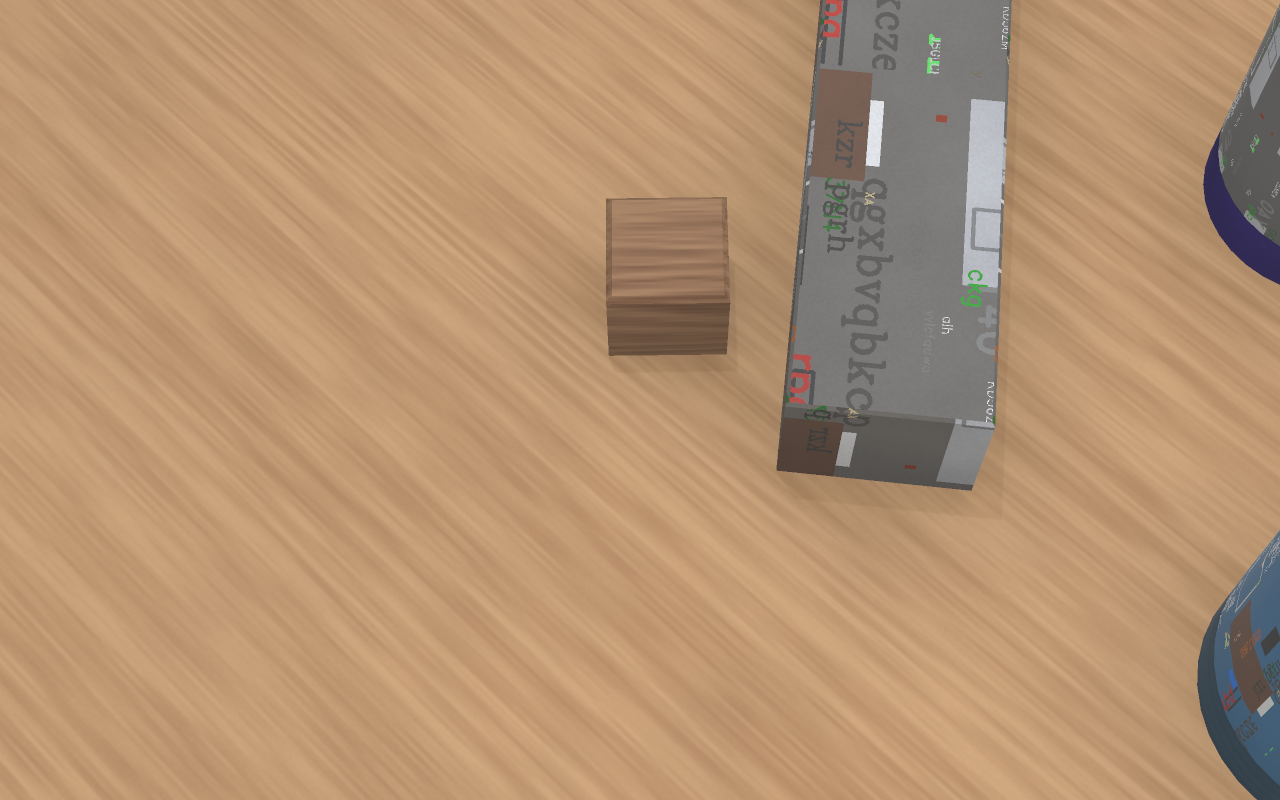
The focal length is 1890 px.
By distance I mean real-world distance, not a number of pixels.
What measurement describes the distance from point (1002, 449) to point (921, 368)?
0.146 ft

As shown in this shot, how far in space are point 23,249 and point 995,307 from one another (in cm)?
24.6

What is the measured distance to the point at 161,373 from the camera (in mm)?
470

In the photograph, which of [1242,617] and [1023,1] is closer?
[1242,617]

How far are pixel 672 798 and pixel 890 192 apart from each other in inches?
5.90

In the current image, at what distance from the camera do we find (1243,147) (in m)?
0.46

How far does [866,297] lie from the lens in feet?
1.43

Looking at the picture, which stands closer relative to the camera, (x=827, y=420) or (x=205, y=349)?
(x=827, y=420)

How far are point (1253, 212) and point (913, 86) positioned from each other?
0.09 metres

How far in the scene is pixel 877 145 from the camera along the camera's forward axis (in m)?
0.45

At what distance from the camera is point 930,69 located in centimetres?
46.3

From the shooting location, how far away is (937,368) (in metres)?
0.43

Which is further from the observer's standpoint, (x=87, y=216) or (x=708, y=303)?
(x=87, y=216)

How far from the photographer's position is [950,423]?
42.2cm

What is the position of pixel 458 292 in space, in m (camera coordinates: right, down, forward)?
(-0.046, -0.027, 0.479)

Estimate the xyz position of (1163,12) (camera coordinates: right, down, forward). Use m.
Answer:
(0.143, -0.106, 0.516)

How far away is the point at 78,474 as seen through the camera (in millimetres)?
458
